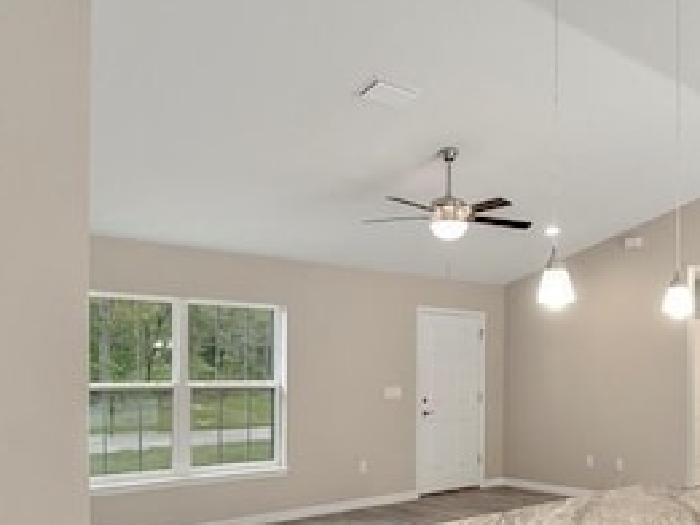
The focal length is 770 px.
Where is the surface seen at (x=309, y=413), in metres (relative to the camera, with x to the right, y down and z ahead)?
(-0.34, 1.44, 7.38)

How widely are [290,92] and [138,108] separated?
2.72ft

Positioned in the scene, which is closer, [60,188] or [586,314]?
[60,188]

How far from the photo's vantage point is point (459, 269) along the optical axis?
8.28 metres

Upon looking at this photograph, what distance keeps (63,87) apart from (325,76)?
161 cm

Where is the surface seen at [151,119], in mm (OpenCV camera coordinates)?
(-1049, -768, 4910)

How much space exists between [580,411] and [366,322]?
252cm

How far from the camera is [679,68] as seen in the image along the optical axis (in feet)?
14.4

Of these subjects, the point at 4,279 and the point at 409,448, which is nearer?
the point at 4,279

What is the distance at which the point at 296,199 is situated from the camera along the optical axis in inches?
243

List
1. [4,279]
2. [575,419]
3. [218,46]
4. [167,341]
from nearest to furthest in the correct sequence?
1. [4,279]
2. [218,46]
3. [167,341]
4. [575,419]

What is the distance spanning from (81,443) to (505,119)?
3330mm

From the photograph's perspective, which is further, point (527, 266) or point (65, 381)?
point (527, 266)

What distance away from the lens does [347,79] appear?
4.62 metres

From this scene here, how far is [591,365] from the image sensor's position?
7975mm

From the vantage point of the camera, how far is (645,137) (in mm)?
5743

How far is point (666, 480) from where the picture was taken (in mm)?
7145

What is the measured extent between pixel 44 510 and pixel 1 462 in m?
0.23

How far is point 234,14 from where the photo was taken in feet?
13.3

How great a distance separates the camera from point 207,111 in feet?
16.0

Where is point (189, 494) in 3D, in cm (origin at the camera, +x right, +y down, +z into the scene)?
(-129, 196, 667)

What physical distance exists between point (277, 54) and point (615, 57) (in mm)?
1891

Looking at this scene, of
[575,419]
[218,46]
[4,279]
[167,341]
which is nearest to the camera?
[4,279]
